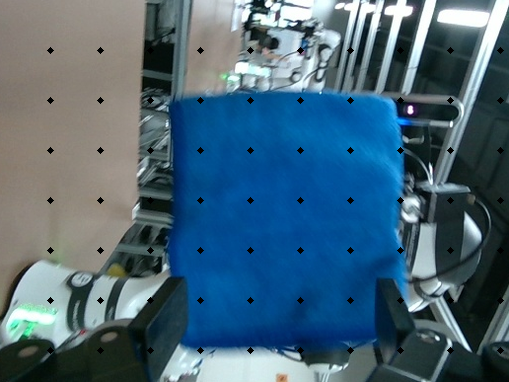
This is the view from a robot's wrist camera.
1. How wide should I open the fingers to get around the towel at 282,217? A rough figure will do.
10 cm.
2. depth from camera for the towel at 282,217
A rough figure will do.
17 cm.
